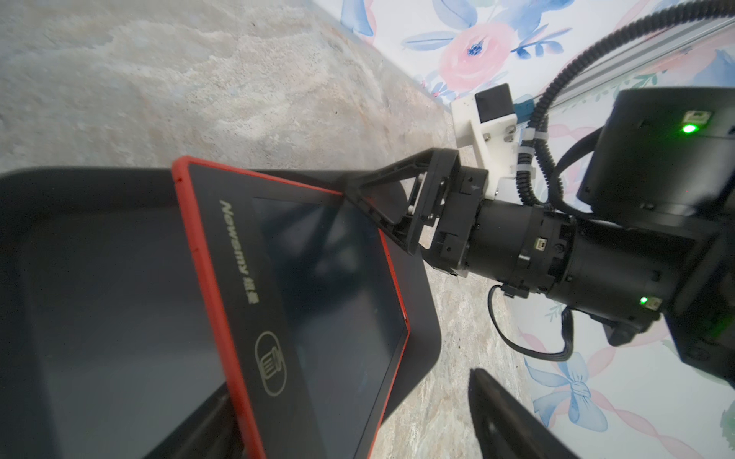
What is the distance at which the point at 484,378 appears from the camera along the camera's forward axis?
8.5 centimetres

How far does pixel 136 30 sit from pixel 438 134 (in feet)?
1.360

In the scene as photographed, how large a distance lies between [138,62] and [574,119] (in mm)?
721

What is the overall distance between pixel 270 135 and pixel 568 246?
22.9cm

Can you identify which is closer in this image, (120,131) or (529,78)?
(120,131)

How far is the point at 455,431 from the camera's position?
0.321 meters

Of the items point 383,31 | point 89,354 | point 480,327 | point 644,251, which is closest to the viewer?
point 89,354

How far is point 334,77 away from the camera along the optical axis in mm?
292

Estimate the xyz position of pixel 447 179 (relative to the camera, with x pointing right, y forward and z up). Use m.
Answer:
(0.059, 0.177, 0.035)

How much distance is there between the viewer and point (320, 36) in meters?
0.290

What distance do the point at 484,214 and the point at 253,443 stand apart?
0.169m

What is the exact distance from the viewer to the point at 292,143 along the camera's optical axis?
23.5 centimetres

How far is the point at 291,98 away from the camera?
0.800ft

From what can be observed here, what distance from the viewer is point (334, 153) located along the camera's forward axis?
0.881ft

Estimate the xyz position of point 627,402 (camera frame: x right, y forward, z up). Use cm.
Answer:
(49.6, 47.8, -29.3)

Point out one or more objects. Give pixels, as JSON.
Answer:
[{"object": "box floor", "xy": [99, 279]}, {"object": "tablet", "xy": [310, 297]}]

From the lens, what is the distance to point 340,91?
0.966 ft

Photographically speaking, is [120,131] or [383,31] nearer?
[120,131]
